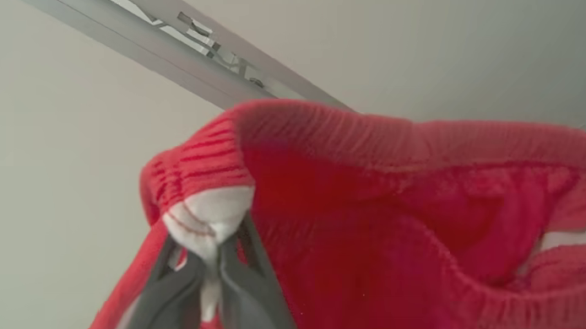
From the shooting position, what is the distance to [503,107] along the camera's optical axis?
0.475 m

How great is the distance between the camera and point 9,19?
1.281ft

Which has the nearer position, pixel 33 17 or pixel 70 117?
pixel 33 17

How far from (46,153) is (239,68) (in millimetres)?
299

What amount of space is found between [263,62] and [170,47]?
3.84 inches

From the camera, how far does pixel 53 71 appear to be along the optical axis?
432mm

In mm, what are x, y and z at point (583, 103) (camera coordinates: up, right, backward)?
(60, 282, -470)

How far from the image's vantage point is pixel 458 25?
0.412 m

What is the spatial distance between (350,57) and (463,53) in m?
0.102

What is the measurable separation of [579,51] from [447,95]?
0.367 feet

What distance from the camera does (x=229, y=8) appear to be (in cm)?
39.7

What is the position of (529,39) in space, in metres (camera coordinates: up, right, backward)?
(0.112, 0.208, -0.421)

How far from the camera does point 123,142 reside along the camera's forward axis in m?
0.499

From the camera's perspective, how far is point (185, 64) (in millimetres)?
430

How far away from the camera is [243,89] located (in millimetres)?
452

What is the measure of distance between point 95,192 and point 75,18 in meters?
0.264

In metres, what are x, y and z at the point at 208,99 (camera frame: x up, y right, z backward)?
(0.073, -0.095, -0.457)

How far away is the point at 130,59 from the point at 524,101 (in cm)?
40.8

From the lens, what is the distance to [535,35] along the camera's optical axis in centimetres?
41.9
